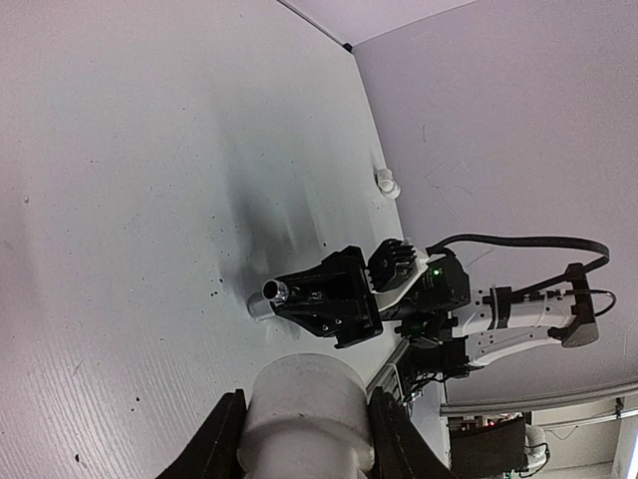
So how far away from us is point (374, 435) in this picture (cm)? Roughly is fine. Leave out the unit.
8
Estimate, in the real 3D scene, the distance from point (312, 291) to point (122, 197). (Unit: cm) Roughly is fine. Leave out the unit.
20
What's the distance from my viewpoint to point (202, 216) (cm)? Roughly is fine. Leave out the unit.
31
